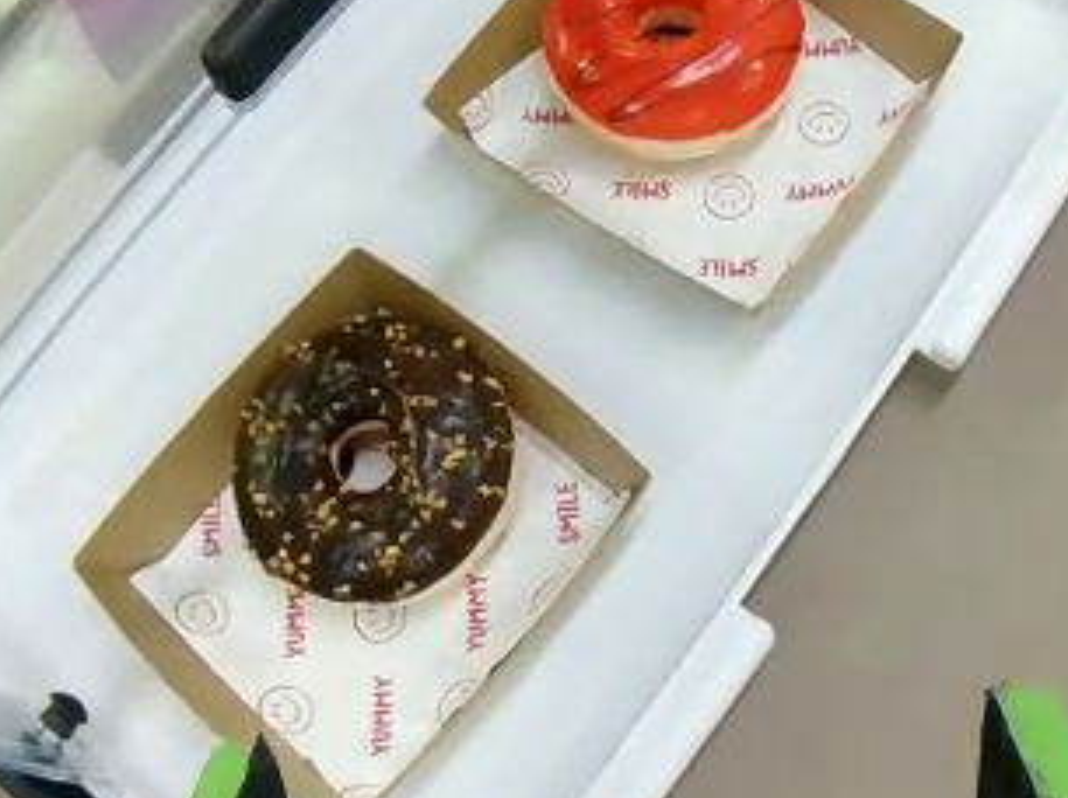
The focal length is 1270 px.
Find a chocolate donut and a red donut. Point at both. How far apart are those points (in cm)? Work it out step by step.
Chocolate donut: at (372, 435), depth ≈ 39.8 cm
Red donut: at (677, 26), depth ≈ 43.7 cm
Gap across the image ≈ 17.3 cm
Depth gap = 43.7 - 39.8 = 3.9 cm
Straight-line distance = √(gap across the image² + depth gap²) = √(17.3² + 3.9²) = 17.7 cm
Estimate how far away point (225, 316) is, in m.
0.445
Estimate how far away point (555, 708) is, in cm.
37.8
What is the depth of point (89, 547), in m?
0.392
